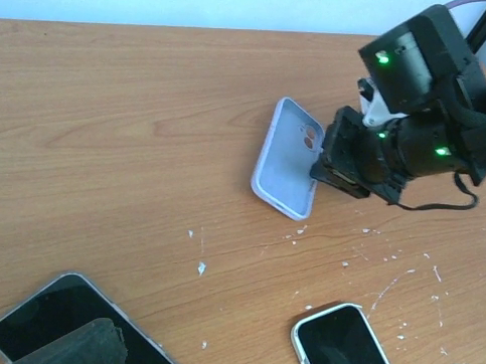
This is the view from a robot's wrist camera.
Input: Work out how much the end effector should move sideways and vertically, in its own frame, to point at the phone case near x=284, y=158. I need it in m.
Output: The gripper should go 0.027 metres to the left and 0.079 metres down.
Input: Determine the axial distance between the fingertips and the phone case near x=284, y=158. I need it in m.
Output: The phone case near x=284, y=158 is 0.369 metres ahead.
